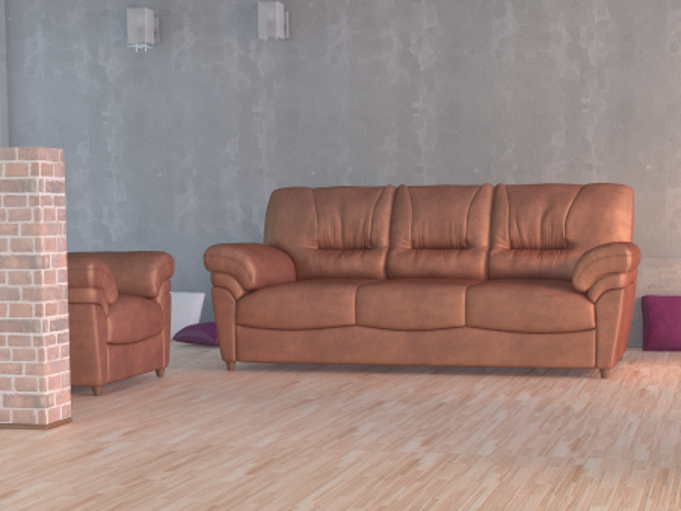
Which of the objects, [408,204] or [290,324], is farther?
[408,204]

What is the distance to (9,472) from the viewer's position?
423cm

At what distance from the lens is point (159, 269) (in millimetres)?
6597

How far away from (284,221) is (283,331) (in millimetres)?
932

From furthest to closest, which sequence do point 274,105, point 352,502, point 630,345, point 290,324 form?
point 274,105
point 630,345
point 290,324
point 352,502

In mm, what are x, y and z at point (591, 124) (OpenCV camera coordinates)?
(1516, -788, 8071)

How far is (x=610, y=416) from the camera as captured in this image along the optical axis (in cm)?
520

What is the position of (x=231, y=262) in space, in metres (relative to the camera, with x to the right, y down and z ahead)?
(-0.55, 0.04, 6.88)

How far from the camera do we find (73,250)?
906 centimetres

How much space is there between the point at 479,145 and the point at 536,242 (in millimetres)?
1274

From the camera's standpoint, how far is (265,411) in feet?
17.9

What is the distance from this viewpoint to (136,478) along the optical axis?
161 inches

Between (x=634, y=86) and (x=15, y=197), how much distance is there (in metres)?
4.23

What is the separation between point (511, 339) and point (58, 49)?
13.5ft

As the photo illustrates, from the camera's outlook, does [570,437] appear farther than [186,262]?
No

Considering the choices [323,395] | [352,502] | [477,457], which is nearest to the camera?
[352,502]

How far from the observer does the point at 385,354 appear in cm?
667

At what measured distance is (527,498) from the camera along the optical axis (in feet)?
12.2

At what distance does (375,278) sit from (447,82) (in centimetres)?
163

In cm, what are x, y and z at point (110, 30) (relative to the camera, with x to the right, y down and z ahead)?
(-150, -146, 894)

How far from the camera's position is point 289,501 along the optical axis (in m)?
3.73

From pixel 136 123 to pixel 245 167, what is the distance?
0.81 m
